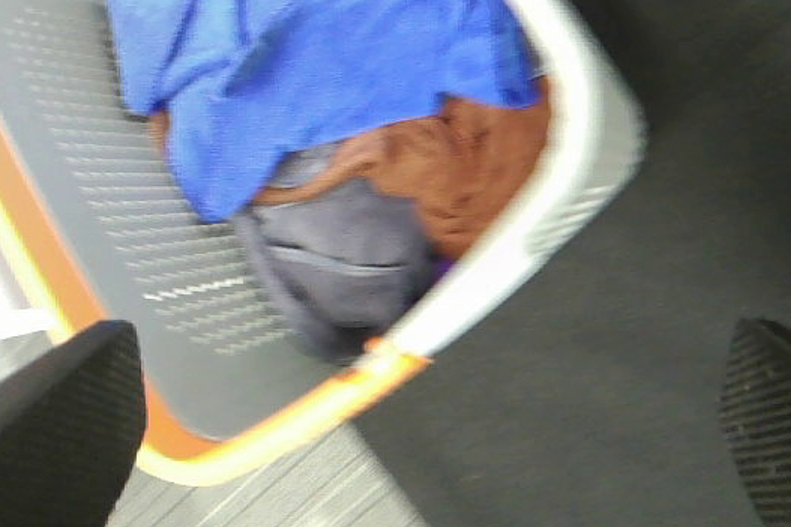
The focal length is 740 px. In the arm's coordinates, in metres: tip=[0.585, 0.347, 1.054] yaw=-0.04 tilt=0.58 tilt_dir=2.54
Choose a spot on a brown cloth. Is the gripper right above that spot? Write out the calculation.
Brown cloth: pixel (469, 176)
Where the gripper would land: (711, 211)
Error right in the picture ≈ -0.114 m
Error up in the picture ≈ 0.016 m
Picture right, in the arm's axes = (cos(yaw), sin(yaw)) = (cos(-0.04), sin(-0.04)) = (0.999, -0.040)
Picture up, in the arm's axes = (-sin(yaw), cos(yaw)) = (0.040, 0.999)
Move = error right · picture right + error up · picture up = -0.114 · (0.999, -0.040) + 0.016 · (0.040, 0.999) = (-0.113, 0.021) m
Target = tip + move = (0.585, 0.347) + (-0.113, 0.021) = (0.472, 0.368) m
Length of the move = √((-0.113)² + 0.021²) = 0.115 m
Lined up (within 0.02 m)? 0.115 ≥ 0.02, so no
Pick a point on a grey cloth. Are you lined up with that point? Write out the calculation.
Grey cloth: pixel (341, 266)
Where the gripper would land: (711, 211)
Error right in the picture ≈ -0.184 m
Error up in the picture ≈ -0.037 m
Picture right, in the arm's axes = (cos(yaw), sin(yaw)) = (cos(-0.04), sin(-0.04)) = (0.999, -0.040)
Picture up, in the arm's axes = (-sin(yaw), cos(yaw)) = (0.040, 0.999)
Move = error right · picture right + error up · picture up = -0.184 · (0.999, -0.040) + (-0.037) · (0.040, 0.999) = (-0.185, -0.030) m
Target = tip + move = (0.585, 0.347) + (-0.185, -0.030) = (0.400, 0.317) m
Length of the move = √((-0.185)² + (-0.030)²) = 0.187 m
Lined up (within 0.02 m)? 0.187 ≥ 0.02, so no
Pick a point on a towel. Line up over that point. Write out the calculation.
Towel: pixel (303, 17)
Where the gripper would land: (711, 211)
Error right in the picture ≈ -0.202 m
Error up in the picture ≈ 0.100 m
Picture right, in the arm's axes = (cos(yaw), sin(yaw)) = (cos(-0.04), sin(-0.04)) = (0.999, -0.040)
Picture up, in the arm's axes = (-sin(yaw), cos(yaw)) = (0.040, 0.999)
Move = error right · picture right + error up · picture up = -0.202 · (0.999, -0.040) + 0.100 · (0.040, 0.999) = (-0.198, 0.108) m
Target = tip + move = (0.585, 0.347) + (-0.198, 0.108) = (0.387, 0.455) m
Length of the move = √((-0.198)² + 0.108²) = 0.226 m
Lined up to begin with (within 0.02 m)? 0.226 ≥ 0.02, so no
